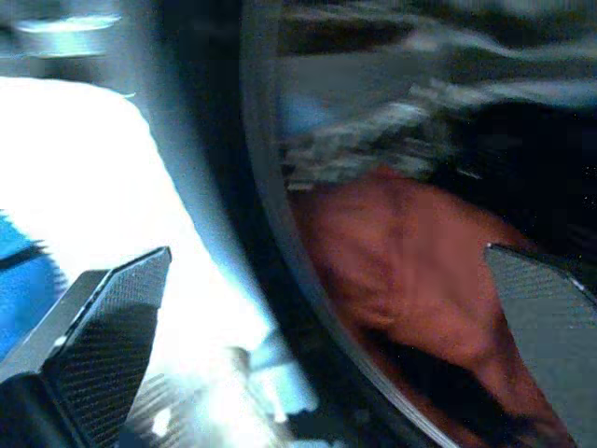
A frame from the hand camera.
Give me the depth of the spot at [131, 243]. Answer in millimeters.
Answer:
196 millimeters
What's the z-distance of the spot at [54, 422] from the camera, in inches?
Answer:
2.2 inches
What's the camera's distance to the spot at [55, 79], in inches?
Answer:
7.3 inches
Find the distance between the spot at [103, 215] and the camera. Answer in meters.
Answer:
0.197 meters
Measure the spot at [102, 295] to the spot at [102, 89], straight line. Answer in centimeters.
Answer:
16.3 centimeters
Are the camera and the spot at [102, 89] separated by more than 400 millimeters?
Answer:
no
